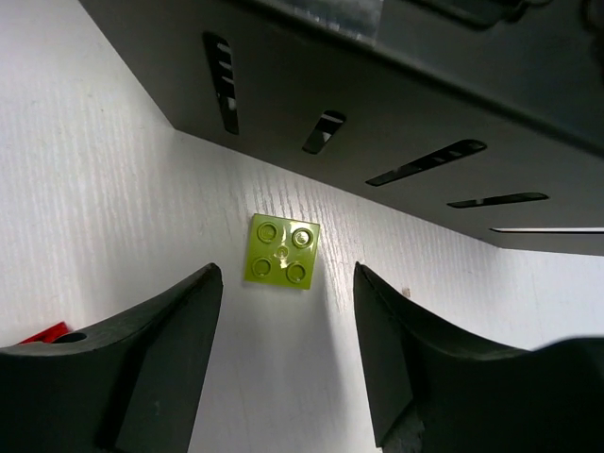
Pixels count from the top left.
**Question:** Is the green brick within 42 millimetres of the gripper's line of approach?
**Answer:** Yes.

